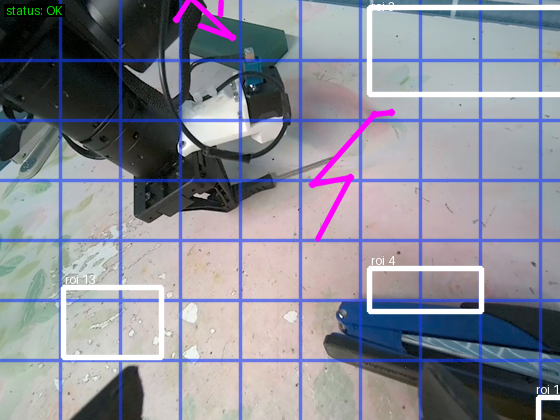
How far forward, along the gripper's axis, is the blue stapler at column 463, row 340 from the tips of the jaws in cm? 7.3 cm in the pointing direction.
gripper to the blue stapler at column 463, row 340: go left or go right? Easy: right.
